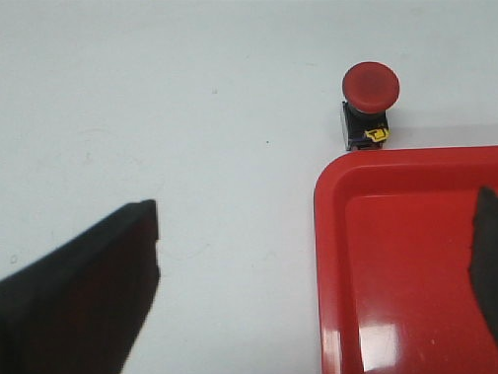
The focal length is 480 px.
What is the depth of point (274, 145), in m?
0.381
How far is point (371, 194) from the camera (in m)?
0.360
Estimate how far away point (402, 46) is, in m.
0.429
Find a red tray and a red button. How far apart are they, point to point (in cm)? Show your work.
Red tray: at (399, 313), depth ≈ 32.5 cm
Red button: at (369, 84), depth ≈ 32.2 cm
Difference in the image plane ≈ 15.4 cm
Depth difference = 32.5 − 32.2 = 0.3 cm
Total distance = √(difference in the image plane² + depth difference²) = √(15.4² + 0.3²) = 15.4 cm
